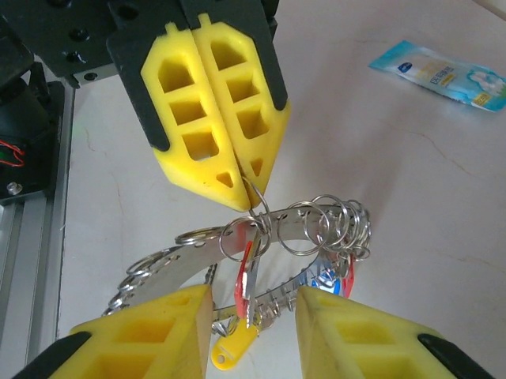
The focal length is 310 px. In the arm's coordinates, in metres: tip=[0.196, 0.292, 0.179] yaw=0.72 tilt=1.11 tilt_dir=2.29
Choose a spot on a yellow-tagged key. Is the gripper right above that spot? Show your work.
Yellow-tagged key: at (231, 347)
Spot straight below the gripper: (253, 369)
Gap right in the image ≈ -0.016 m
Gap up in the image ≈ 0.012 m
Image right, in the arm's axes = (cos(yaw), sin(yaw)) = (cos(0.72), sin(0.72)) = (0.752, 0.659)
Image up, in the arm's axes = (-sin(yaw), cos(yaw)) = (-0.659, 0.752)
Move = gap right * image right + gap up * image up = -0.016 * (0.752, 0.659) + 0.012 * (-0.659, 0.752) = (-0.020, -0.002) m
Target = tip + move = (0.196, 0.292) + (-0.020, -0.002) = (0.176, 0.290) m
Distance to move = sqrt((-0.020)^2 + (-0.002)^2) = 0.02010 m
Lined up (within 0.02 m)? 0.02010 >= 0.02, so no
